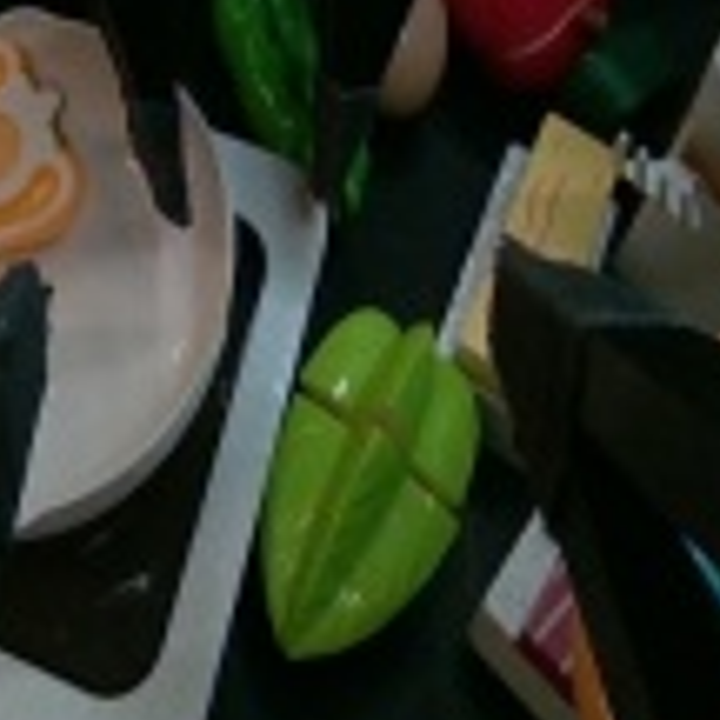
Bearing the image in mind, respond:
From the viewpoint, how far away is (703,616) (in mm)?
121

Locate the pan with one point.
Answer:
(136,356)

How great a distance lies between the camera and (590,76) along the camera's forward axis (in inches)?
14.33

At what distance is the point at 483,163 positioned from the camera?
1.207ft

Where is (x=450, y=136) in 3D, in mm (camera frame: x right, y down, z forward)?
(31, -59, 371)

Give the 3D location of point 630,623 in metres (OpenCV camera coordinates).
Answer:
(0.028, 0.020, 0.120)

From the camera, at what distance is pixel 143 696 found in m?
0.257

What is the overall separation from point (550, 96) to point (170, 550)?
0.190 meters

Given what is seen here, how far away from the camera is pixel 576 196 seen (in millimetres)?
330

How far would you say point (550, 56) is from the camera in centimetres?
36.4

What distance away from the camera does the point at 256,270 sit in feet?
1.043

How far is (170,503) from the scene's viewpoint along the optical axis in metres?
0.279
